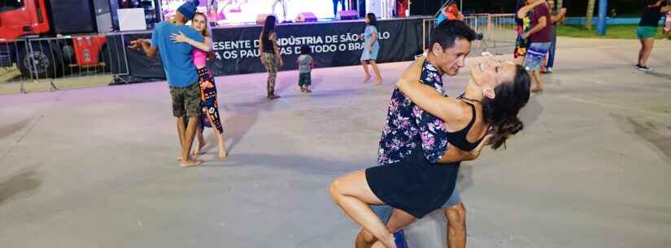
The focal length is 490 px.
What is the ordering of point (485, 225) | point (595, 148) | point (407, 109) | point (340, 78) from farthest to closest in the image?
point (340, 78) → point (595, 148) → point (485, 225) → point (407, 109)

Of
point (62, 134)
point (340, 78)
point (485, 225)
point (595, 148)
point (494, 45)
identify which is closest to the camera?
point (485, 225)

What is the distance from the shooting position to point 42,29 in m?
12.6

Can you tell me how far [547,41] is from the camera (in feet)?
25.2

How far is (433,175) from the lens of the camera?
223 cm

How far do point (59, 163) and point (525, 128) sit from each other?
205 inches

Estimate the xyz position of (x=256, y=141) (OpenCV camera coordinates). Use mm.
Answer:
(-929, 201, 5820)

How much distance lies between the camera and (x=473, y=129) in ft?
6.81

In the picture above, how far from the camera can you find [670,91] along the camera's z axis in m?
7.70

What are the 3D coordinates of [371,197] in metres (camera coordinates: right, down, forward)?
(0.16, 0.33, 2.22)

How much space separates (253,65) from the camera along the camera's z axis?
38.1ft

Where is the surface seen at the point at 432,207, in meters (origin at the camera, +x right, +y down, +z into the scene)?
(0.45, 0.39, 2.29)

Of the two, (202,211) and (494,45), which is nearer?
(202,211)

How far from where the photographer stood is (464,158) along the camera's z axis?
2199mm

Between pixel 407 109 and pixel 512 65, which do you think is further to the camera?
pixel 407 109

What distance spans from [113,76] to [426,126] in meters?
10.3

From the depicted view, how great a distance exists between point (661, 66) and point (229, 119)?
9.01m

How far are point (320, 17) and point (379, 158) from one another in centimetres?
1493

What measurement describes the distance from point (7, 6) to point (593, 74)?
13.8 meters

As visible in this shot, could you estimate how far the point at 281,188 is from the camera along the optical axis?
429cm

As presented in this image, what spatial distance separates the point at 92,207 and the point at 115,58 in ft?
25.2

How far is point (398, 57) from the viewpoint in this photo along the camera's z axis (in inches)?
505

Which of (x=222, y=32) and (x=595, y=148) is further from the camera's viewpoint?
(x=222, y=32)
